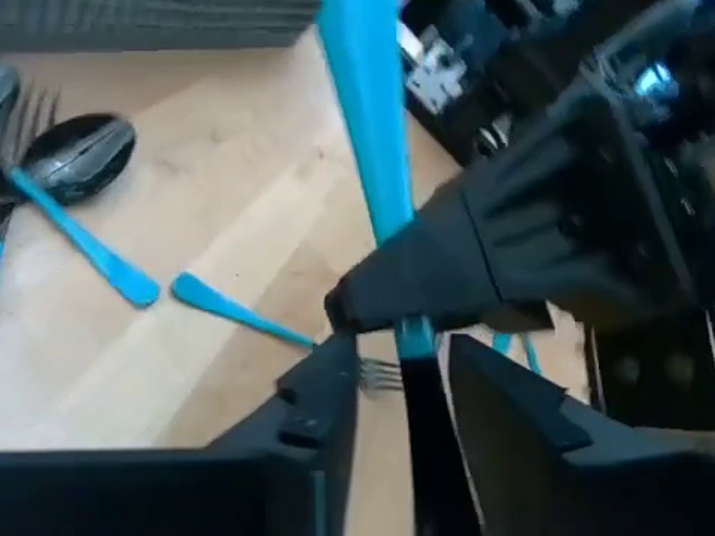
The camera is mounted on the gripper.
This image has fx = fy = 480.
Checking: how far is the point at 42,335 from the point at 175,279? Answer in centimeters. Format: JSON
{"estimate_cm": 7.4}
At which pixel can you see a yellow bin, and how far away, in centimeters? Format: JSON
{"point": null, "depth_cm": null}
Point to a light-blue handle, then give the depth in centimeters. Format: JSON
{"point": [364, 103], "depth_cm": 9.8}
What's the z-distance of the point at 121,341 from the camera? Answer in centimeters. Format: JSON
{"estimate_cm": 24.9}
